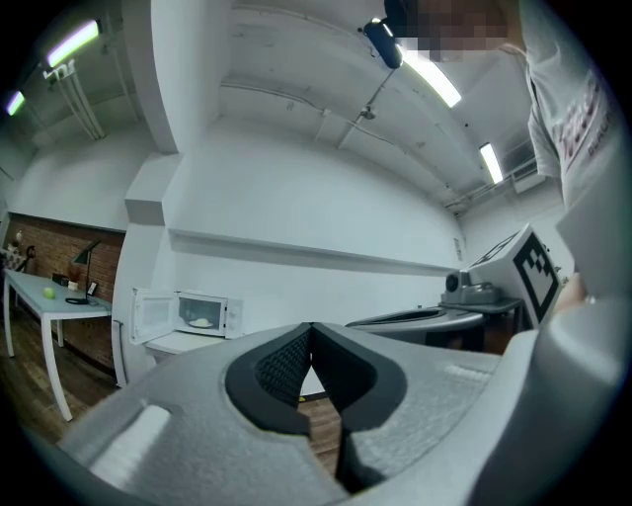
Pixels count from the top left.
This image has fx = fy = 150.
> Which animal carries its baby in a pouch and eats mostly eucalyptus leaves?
The koala carries its baby in a pouch and eats mostly eucalyptus leaves.
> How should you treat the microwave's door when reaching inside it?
Keep clear of the open door and avoid pushing on it, so the hinge isn't strained.
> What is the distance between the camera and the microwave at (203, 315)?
0.80 metres
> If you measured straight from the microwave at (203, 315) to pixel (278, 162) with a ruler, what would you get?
1.61 metres
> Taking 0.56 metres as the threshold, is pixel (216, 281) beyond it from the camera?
yes
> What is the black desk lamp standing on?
The table on the left.
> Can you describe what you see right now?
I see a white-walled room with my dark gripper jaws in front, an open appliance by the wall, a table with a lamp on the left, and a person in a light T-shirt on the right.
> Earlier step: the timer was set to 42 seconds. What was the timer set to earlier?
The timer was set to 42 seconds.
